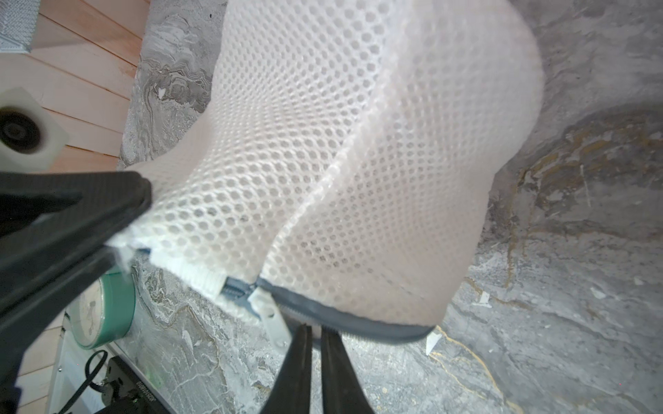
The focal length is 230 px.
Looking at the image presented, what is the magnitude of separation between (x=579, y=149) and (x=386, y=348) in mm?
193

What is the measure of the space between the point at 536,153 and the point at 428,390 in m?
0.183

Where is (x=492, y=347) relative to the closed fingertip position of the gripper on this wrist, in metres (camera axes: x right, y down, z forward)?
(0.124, 0.044, 0.070)

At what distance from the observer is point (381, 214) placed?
8.2cm

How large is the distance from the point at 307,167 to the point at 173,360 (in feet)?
1.227

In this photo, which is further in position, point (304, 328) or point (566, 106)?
point (566, 106)

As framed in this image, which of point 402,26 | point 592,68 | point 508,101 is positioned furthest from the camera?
point 592,68

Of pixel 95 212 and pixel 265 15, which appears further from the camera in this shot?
pixel 265 15

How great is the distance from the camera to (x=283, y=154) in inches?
2.96

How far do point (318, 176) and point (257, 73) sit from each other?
5.3cm

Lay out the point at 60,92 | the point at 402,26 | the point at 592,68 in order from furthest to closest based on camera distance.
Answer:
the point at 60,92
the point at 592,68
the point at 402,26

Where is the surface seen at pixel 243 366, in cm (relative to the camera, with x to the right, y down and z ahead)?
(-8.4, 17.2, 26.2)

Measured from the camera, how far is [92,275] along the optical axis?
69 mm

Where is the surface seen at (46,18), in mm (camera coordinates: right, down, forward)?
(-460, -293, 390)

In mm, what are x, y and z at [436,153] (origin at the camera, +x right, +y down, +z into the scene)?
(42, -17, 82)

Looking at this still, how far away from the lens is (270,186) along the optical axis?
73 millimetres

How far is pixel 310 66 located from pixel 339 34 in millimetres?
14

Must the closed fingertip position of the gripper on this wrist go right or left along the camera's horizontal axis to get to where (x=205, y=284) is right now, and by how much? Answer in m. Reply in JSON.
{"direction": "left", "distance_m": 0.035}

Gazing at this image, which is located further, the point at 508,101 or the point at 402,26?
the point at 508,101

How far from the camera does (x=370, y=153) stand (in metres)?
0.074

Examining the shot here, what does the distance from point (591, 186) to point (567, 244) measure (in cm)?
3.8

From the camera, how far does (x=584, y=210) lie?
5.90 inches

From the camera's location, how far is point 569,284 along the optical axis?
0.150 m

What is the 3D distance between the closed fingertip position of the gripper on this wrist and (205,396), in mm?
291

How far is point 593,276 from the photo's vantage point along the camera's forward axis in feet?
0.478

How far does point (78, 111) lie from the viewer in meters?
0.444

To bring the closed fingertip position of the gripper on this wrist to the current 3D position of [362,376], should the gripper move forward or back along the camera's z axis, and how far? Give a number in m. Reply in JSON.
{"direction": "back", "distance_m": 0.030}
